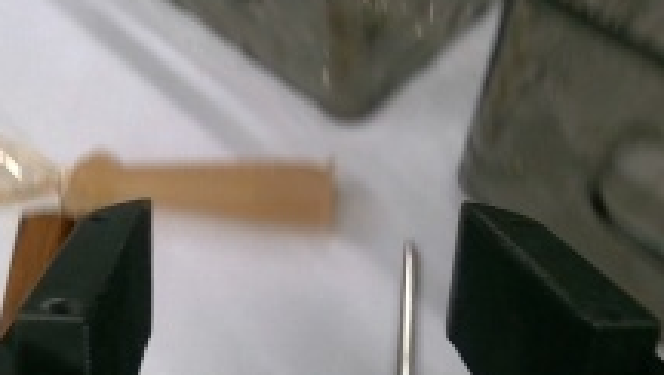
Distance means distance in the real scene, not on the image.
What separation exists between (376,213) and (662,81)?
0.088 m

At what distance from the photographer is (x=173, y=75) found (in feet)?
0.733

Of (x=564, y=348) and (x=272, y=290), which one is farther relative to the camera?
(x=272, y=290)

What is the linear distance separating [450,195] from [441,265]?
0.074 feet

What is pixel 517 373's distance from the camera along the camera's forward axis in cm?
8.8

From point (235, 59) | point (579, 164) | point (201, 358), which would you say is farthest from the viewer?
point (235, 59)

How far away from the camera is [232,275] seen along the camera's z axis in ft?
0.604

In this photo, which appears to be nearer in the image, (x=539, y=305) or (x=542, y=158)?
(x=539, y=305)

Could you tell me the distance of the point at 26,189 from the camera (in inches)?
7.85

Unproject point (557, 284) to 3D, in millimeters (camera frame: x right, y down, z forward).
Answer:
(25, 11, 81)

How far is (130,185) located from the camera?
0.617ft

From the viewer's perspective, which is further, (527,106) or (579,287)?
(527,106)

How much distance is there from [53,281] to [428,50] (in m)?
0.163

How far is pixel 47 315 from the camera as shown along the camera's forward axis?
66 mm

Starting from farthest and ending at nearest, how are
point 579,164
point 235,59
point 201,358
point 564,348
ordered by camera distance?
point 235,59 > point 201,358 > point 579,164 > point 564,348

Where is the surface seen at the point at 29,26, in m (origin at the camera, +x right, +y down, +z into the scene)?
(-0.114, -0.061, 0.240)

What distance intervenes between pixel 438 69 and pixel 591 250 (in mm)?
81

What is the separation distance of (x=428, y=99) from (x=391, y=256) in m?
0.055

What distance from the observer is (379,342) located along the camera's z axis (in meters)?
0.174

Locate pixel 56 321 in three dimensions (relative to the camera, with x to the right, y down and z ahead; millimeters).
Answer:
(-28, 14, 66)

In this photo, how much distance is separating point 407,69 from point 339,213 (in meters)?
0.052

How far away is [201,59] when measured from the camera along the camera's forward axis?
0.226 m

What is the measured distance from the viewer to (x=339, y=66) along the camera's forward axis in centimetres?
19.0
